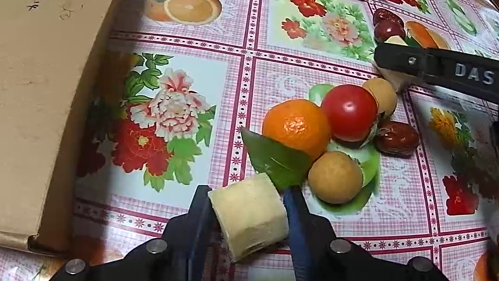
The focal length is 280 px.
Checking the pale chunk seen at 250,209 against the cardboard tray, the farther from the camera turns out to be the cardboard tray.
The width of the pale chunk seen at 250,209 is 26 mm.
